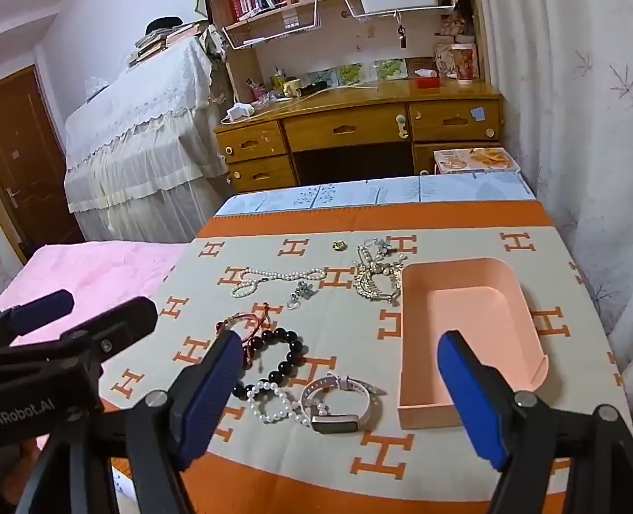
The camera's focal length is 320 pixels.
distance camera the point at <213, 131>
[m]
1.414 meters
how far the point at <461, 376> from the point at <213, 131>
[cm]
157.6 centimeters
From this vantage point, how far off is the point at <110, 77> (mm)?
1542 millimeters
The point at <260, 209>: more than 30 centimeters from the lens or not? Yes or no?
Yes
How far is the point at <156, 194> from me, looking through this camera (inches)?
59.2 inches
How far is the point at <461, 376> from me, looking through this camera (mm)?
93 millimeters
